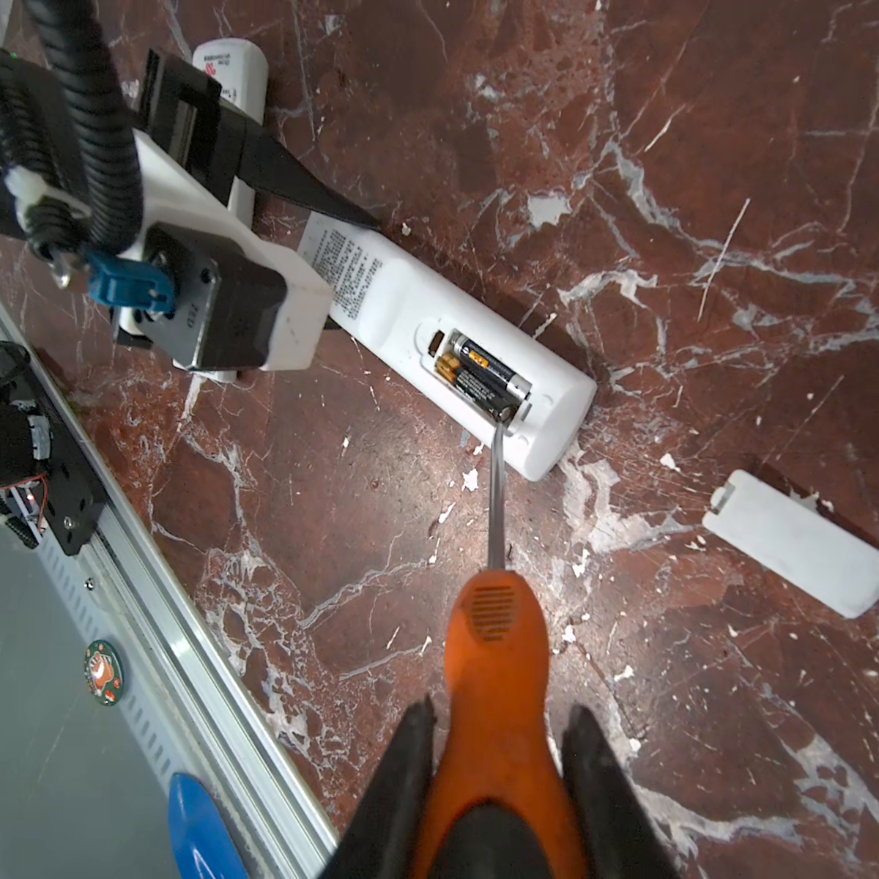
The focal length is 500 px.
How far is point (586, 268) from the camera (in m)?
0.218
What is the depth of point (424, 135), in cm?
25.2
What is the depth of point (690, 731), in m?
0.208
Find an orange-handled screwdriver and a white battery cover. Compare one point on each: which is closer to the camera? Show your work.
Orange-handled screwdriver: at (495, 647), depth ~ 8.5 cm
White battery cover: at (799, 543), depth ~ 18.1 cm
Depths: 8.5 < 18.1
Closer: orange-handled screwdriver
